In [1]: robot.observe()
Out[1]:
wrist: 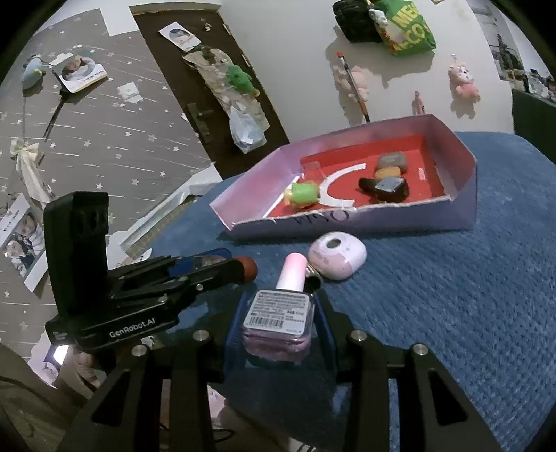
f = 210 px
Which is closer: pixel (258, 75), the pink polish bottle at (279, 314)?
the pink polish bottle at (279, 314)
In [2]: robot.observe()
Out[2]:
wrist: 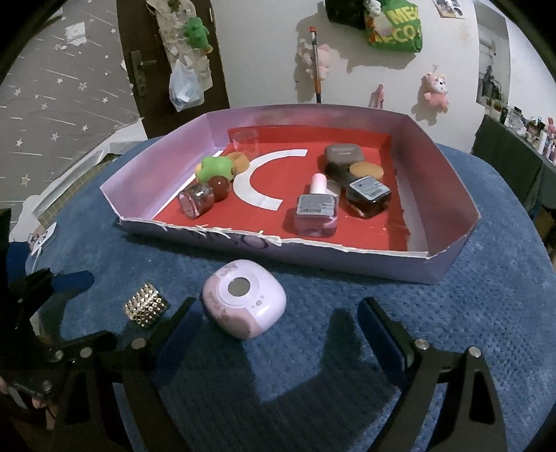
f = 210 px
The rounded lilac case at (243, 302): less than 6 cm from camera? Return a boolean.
false
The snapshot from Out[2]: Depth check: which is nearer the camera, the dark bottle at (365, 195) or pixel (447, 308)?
pixel (447, 308)
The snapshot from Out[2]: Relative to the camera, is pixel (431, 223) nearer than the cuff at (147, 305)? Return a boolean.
false
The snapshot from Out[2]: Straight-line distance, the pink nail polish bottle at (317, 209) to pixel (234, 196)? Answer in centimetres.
10.3 cm
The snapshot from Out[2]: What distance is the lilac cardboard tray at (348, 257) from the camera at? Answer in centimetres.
12.0 cm
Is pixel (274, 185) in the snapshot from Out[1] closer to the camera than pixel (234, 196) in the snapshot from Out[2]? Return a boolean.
false
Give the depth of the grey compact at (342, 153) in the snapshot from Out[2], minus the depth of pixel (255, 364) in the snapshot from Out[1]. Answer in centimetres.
8.3 cm
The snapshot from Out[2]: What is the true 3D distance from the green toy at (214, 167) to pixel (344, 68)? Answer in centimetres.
128.5 cm
